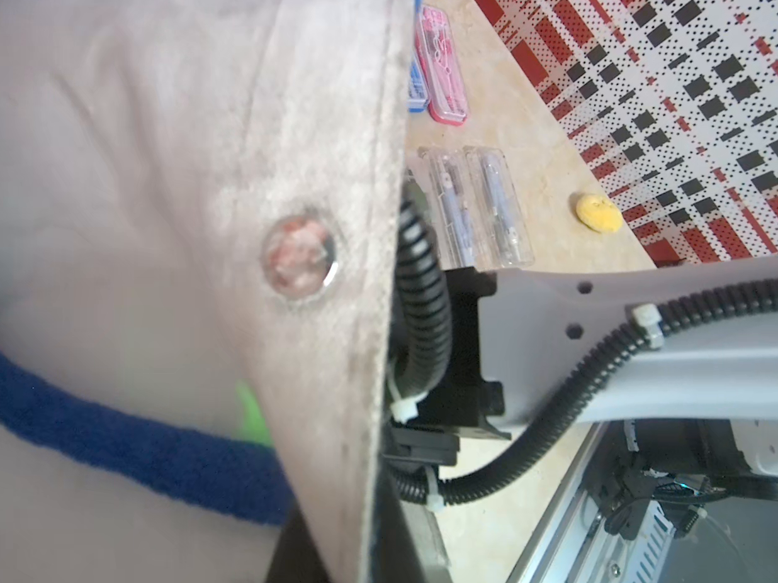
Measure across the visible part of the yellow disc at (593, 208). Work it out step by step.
Actual size ~ 6.3 cm
Opposite edges: (581, 196), (616, 231)
Size in pixels = sqrt((616 - 581)**2 + (231 - 196)**2) = 49 px
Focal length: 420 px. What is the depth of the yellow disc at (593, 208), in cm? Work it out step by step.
Distance = focal length * actual size / size in pixels = 420 * 6.3 / 49 = 54.0 cm
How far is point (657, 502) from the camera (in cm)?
45.0
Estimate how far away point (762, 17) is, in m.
0.481
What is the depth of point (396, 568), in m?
0.065
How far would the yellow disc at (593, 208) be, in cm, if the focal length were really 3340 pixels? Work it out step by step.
Distance = focal length * actual size / size in pixels = 3340 * 6.3 / 49 = 429.4 cm
